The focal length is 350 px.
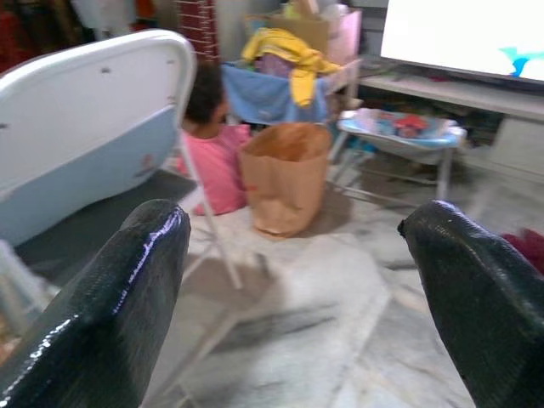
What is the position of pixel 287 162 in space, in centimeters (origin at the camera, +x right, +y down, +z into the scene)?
(4.6, -11.1, 102.4)

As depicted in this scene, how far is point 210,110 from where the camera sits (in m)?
1.080

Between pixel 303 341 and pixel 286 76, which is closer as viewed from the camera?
pixel 303 341

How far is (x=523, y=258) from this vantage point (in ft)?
0.243

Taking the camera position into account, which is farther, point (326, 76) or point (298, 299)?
point (326, 76)

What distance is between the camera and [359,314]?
972 millimetres

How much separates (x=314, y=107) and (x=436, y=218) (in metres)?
1.315

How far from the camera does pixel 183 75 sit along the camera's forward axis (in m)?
0.672

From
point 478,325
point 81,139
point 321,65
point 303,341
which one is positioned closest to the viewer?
point 478,325

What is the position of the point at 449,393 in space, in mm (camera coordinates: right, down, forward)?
(414, 453, 805)

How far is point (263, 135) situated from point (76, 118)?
70.2 cm

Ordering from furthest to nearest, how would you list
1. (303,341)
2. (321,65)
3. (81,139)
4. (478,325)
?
(321,65), (303,341), (81,139), (478,325)

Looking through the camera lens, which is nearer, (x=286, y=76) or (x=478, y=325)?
(x=478, y=325)

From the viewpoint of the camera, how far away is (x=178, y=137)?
0.808 meters

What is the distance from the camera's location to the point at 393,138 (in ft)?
3.562

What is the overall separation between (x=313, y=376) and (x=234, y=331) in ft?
0.784

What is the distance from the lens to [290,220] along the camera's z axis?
3.885 ft

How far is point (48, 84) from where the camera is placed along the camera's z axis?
438 mm

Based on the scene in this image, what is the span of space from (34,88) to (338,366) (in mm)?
841

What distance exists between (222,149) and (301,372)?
2.457 ft

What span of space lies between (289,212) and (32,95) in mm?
843

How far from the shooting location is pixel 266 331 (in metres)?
0.938

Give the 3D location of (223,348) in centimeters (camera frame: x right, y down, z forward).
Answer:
(-12.9, 39.0, 90.4)
